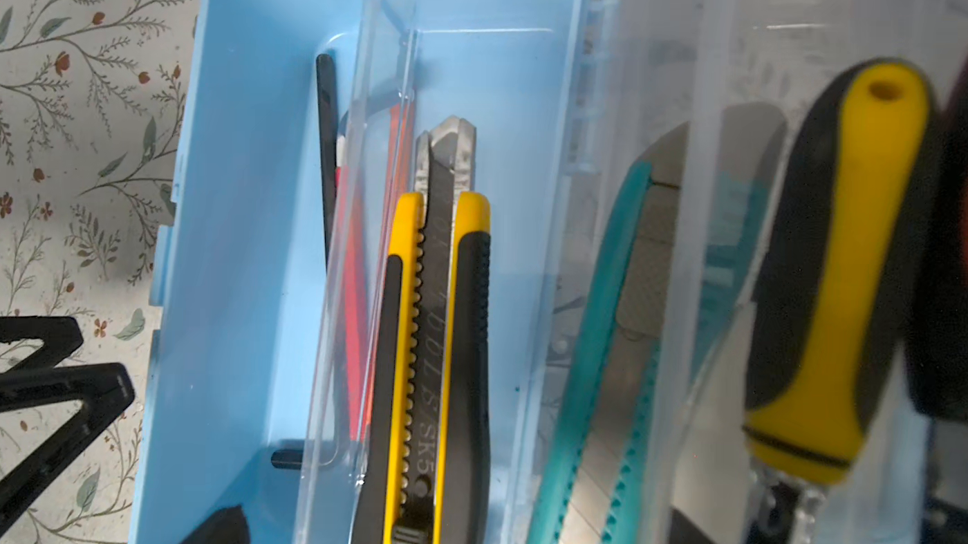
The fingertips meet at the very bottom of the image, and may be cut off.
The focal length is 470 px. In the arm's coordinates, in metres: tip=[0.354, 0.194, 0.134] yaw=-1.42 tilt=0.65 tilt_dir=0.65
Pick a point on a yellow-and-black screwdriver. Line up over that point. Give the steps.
Yellow-and-black screwdriver: pixel (892, 164)
Where the gripper would land: (533, 414)
Offset right in the picture ≈ 0.080 m
Offset up in the picture ≈ 0.067 m
Picture right, in the arm's axes = (cos(yaw), sin(yaw)) = (cos(-1.42), sin(-1.42)) = (0.150, -0.989)
Picture up, in the arm's axes = (-sin(yaw), cos(yaw)) = (0.989, 0.150)
Move = offset right * picture right + offset up * picture up = 0.080 * (0.150, -0.989) + 0.067 * (0.989, 0.150) = (0.078, -0.069) m
New position = tip + move = (0.354, 0.194) + (0.078, -0.069) = (0.432, 0.125) m
Length of the move = sqrt(0.078^2 + (-0.069)^2) = 0.104 m
Lined up before moving (within 0.02 m)? 0.104 >= 0.02, so no
